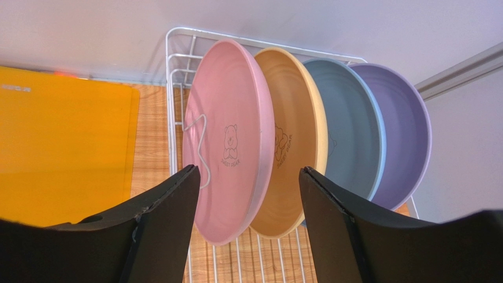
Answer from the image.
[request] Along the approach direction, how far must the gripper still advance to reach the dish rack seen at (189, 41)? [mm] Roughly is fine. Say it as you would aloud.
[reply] two hundred one millimetres
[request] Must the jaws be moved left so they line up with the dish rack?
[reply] yes
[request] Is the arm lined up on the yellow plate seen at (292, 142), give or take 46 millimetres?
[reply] no
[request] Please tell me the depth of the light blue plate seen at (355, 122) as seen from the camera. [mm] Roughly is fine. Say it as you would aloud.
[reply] two hundred sixty-five millimetres
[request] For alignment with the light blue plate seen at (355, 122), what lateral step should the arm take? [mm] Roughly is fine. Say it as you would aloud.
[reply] right one hundred thirteen millimetres
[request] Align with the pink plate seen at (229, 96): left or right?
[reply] left
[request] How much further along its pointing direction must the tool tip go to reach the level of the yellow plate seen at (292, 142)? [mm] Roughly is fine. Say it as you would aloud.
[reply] sixty-three millimetres
